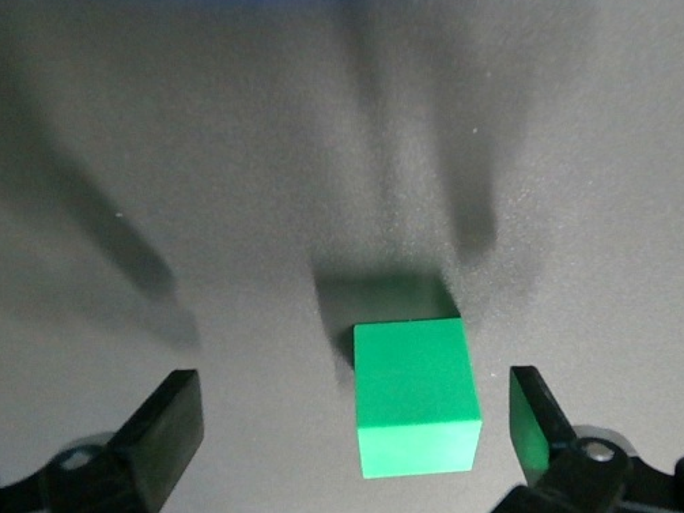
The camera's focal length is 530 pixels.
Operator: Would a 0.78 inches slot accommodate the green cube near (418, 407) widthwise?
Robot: no
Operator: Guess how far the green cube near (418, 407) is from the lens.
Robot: 5.9 inches, roughly.
